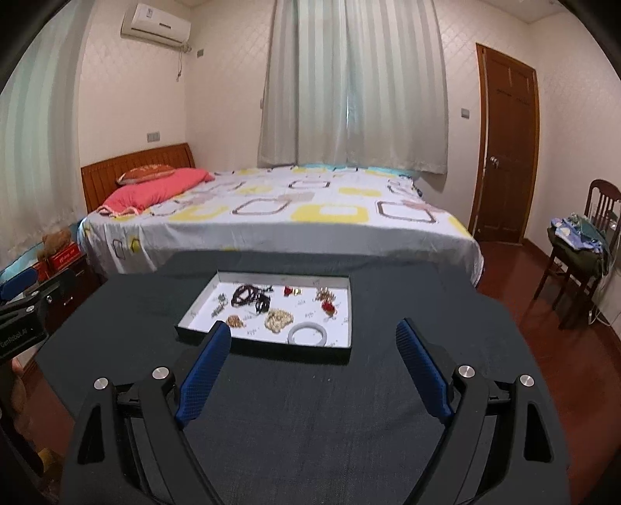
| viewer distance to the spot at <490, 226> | 1.9 m. |
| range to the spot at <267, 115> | 1.8 m. |
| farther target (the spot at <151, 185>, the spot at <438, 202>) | The spot at <438, 202>. |
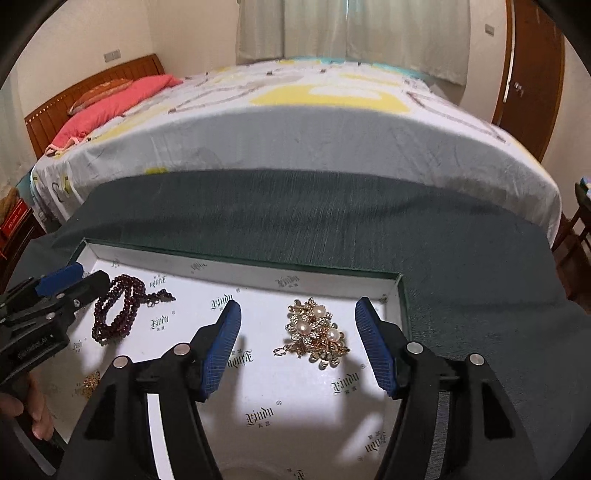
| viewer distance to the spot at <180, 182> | 0.3 m. |
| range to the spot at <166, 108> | 0.5 m. |
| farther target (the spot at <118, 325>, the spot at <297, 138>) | The spot at <297, 138>. |
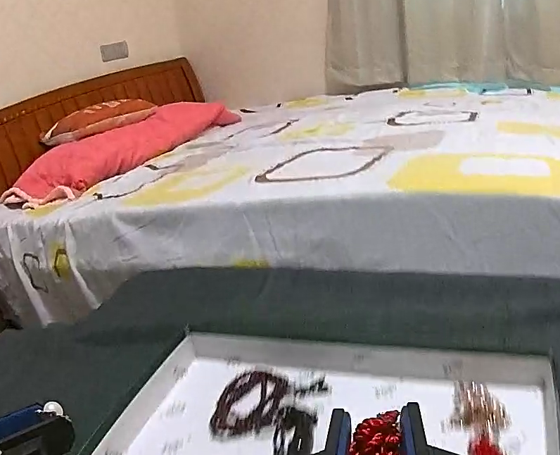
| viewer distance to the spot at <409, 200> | 0.5 m. |
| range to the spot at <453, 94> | 1.5 m. |
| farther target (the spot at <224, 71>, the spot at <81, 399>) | The spot at <224, 71>. |
